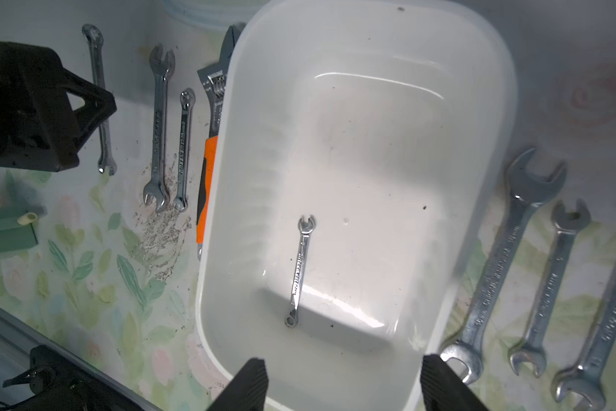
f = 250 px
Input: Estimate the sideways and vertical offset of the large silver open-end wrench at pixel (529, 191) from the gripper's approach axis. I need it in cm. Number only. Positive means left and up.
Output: [-13.6, 2.7]
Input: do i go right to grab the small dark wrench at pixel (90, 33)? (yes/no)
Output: no
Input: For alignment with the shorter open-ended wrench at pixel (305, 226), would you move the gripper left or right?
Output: left
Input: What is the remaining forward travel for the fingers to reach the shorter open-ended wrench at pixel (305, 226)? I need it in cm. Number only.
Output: 13.4
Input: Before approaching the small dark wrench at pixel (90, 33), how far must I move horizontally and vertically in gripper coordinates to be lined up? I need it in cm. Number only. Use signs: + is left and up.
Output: [25.7, 13.5]
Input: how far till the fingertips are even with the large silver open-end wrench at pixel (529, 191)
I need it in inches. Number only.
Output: 4.1
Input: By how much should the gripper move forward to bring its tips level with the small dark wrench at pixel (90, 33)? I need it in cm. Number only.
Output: 24.8
